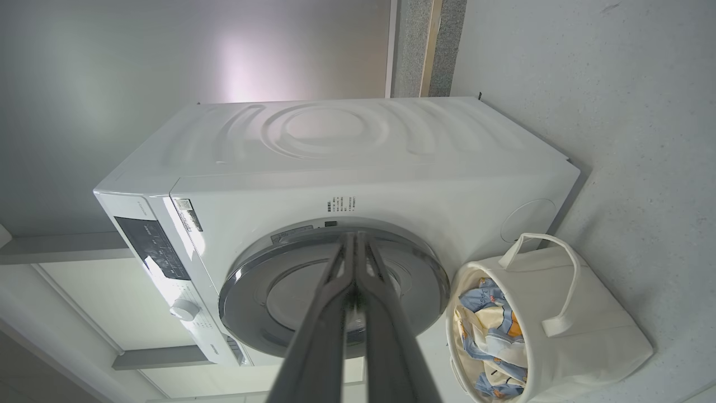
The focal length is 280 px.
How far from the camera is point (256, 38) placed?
1.113 metres

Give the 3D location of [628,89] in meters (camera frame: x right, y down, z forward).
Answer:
(0.432, -0.175, 0.413)

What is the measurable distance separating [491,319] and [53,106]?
69.84 inches

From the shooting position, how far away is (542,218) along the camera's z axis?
537 mm

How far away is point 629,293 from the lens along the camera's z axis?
1.405 ft

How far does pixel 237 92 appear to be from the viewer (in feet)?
3.943

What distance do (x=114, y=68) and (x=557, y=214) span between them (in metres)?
1.592

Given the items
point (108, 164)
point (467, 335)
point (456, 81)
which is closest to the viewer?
point (467, 335)

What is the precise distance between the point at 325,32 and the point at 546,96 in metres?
0.909

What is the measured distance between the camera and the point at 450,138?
570 mm

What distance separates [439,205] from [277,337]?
1.543ft

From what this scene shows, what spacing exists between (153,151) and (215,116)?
0.177 meters

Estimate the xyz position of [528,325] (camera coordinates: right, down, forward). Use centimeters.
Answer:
(24.8, 18.0, 38.6)

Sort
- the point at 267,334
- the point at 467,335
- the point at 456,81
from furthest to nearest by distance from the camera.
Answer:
1. the point at 456,81
2. the point at 267,334
3. the point at 467,335

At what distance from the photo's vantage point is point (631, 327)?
0.398 metres

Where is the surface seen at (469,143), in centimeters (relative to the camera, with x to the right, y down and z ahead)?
(23.1, -11.5, 55.3)

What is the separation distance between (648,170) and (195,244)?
738 millimetres

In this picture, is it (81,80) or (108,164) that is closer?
(81,80)

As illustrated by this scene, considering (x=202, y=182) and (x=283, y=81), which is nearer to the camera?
(x=202, y=182)

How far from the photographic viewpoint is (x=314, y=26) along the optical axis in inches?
44.13

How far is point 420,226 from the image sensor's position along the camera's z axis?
508 mm

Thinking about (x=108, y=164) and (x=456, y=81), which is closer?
(x=456, y=81)

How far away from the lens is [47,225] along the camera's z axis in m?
1.365
